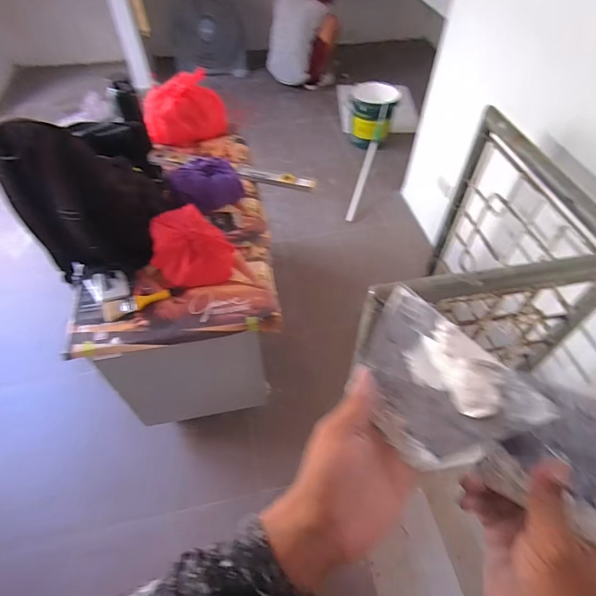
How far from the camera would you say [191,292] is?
3.595 ft

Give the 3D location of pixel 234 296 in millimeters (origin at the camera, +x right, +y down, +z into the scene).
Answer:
(-187, -4, 1136)

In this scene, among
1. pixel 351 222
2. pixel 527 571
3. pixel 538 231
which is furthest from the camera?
pixel 351 222

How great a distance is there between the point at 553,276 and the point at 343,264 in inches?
55.25

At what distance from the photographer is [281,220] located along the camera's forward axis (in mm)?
2236

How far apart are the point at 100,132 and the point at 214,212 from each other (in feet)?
1.28

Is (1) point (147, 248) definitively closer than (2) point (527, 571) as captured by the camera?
No

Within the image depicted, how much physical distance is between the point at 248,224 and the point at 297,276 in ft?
2.89

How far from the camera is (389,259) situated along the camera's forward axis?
220.5 centimetres

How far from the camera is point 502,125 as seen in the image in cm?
117.9

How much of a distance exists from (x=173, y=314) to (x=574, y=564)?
3.181ft

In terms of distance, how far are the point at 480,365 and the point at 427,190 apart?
2.13 m

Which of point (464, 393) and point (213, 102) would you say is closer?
point (464, 393)

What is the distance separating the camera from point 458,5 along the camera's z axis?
1.75 metres

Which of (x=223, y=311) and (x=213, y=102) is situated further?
(x=213, y=102)

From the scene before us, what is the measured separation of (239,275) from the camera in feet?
3.82

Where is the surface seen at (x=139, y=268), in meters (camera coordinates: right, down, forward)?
(-0.453, -0.085, 1.115)

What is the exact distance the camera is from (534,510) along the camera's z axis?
0.27 m

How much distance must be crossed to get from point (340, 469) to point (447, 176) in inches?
81.83

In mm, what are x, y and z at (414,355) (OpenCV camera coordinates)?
(95, 47, 318)

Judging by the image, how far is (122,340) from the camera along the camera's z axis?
101.6 cm

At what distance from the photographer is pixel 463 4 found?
1.71 meters

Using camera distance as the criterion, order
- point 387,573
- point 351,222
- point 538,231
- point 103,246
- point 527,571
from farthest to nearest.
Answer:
1. point 351,222
2. point 387,573
3. point 538,231
4. point 103,246
5. point 527,571
